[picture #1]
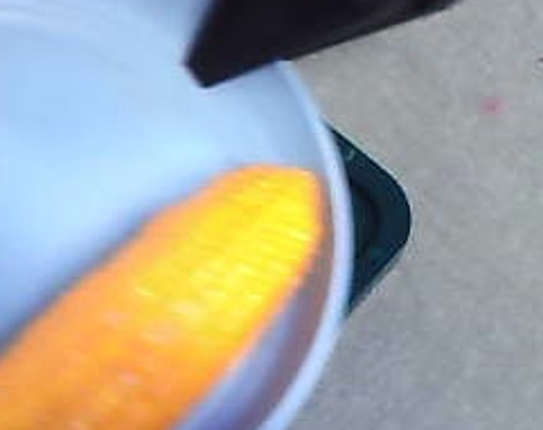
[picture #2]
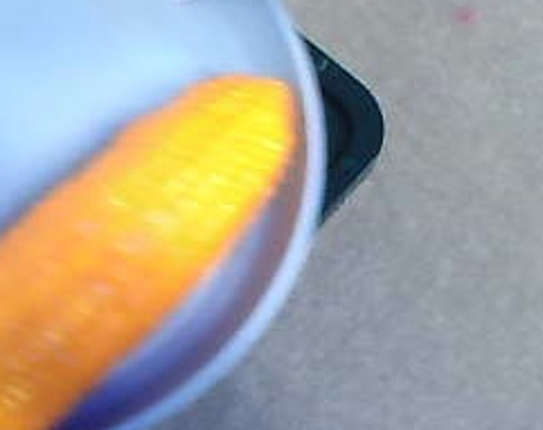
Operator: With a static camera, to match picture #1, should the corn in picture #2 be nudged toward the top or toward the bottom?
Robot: toward the bottom
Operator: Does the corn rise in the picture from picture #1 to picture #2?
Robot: yes
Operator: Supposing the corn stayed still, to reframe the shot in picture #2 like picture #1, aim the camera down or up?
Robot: up
